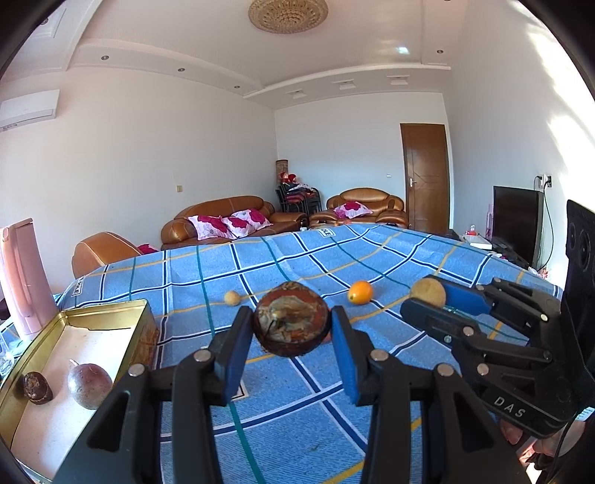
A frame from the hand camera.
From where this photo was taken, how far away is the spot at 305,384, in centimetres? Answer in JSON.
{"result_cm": 19.1}
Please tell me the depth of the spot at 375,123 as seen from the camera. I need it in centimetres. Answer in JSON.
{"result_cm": 353.3}
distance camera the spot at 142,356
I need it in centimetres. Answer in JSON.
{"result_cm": 19.5}
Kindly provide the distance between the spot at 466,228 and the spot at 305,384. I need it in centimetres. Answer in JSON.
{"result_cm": 403.7}
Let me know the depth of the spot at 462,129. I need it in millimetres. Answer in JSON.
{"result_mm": 2397}
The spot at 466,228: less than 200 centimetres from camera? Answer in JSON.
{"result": false}
